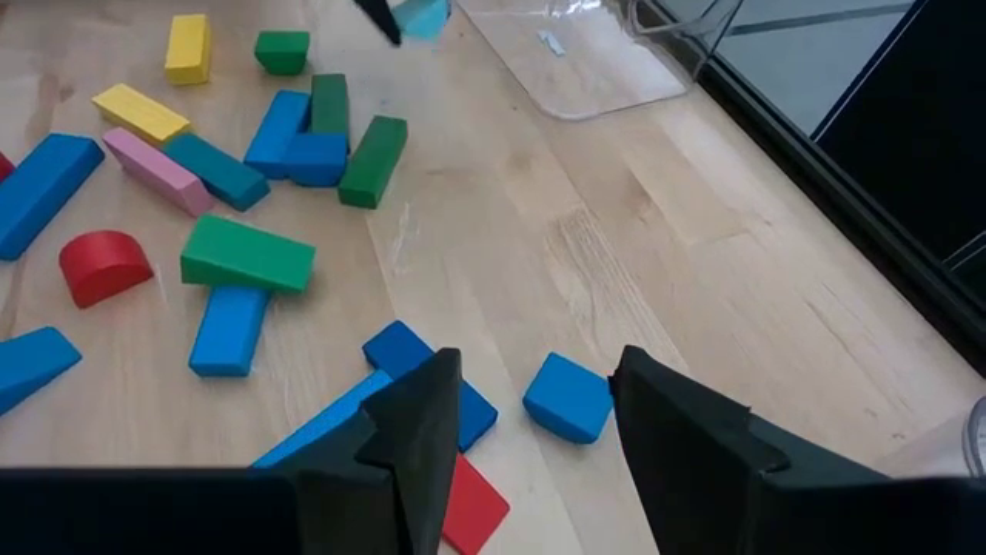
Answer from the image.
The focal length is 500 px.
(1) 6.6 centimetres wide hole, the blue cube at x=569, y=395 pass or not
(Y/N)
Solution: Y
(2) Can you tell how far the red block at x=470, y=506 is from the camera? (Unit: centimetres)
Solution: roughly 21.5 centimetres
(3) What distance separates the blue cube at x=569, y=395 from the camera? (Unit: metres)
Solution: roughly 0.236 metres
